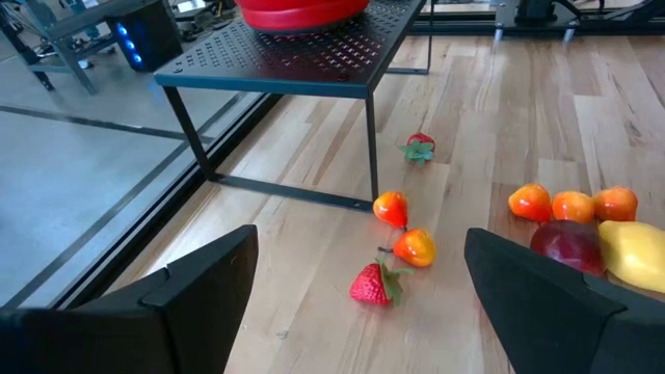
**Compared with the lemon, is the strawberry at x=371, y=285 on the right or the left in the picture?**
Left.

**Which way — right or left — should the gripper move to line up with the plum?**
Right.

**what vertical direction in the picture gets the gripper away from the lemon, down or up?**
Up.

